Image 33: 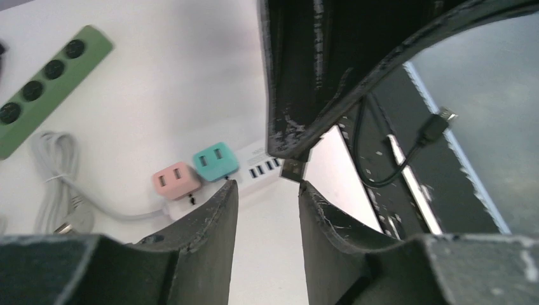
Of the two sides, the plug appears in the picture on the left.
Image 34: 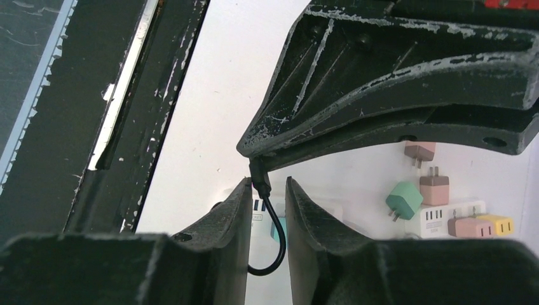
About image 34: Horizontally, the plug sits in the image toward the right.
